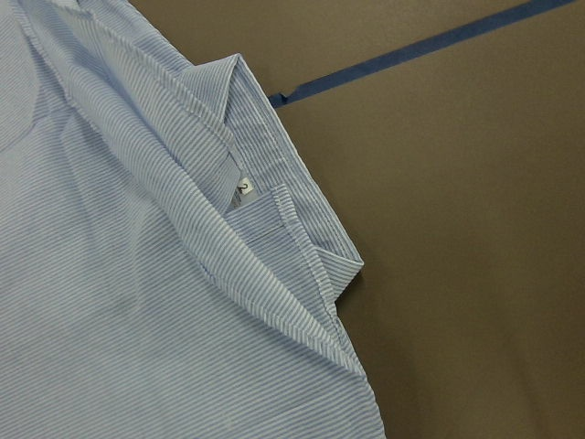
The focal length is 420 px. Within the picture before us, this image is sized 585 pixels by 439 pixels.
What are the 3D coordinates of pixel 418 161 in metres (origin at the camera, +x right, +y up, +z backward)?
(0.076, 0.035, -0.259)

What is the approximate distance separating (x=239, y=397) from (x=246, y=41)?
23.3 cm

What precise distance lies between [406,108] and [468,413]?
0.181 metres

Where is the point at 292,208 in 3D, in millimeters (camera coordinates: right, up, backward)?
(0, 6, -260)

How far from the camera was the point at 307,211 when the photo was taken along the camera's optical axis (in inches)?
10.41

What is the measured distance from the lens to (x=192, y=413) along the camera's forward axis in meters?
0.250

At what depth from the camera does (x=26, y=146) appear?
0.308 m

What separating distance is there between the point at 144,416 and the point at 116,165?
167 millimetres

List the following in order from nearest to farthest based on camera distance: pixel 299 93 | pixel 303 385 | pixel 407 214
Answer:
pixel 303 385, pixel 407 214, pixel 299 93

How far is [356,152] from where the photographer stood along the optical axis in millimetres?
268

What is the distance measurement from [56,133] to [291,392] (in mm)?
243

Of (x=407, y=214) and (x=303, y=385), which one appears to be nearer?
(x=303, y=385)

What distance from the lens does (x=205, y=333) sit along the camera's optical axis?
0.845 ft

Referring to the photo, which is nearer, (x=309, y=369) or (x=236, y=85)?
(x=309, y=369)

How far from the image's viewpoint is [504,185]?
0.247 m

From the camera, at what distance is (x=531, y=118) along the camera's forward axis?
249 mm

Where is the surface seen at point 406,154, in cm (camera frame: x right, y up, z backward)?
(7.0, 4.0, -26.1)

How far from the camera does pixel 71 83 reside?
0.271 metres

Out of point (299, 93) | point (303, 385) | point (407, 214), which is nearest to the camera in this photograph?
point (303, 385)

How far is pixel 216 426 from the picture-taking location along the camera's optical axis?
9.55 inches

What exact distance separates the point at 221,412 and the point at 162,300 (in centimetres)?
7.6

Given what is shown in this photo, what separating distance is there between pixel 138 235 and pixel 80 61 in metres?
0.118
